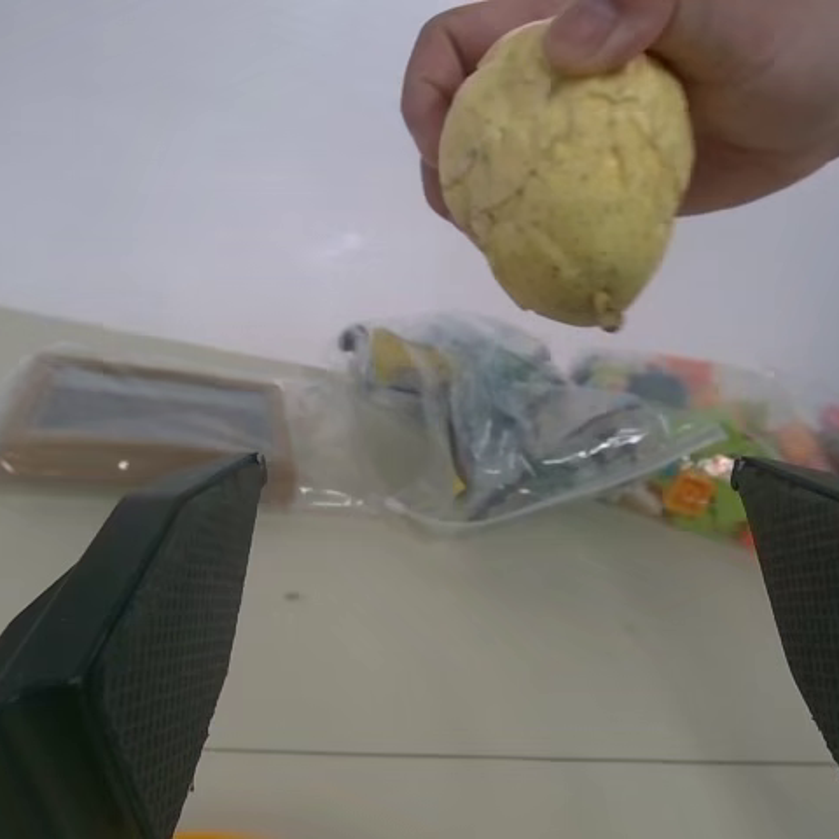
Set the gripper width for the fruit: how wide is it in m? 0.061 m
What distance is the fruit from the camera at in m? 0.154 m
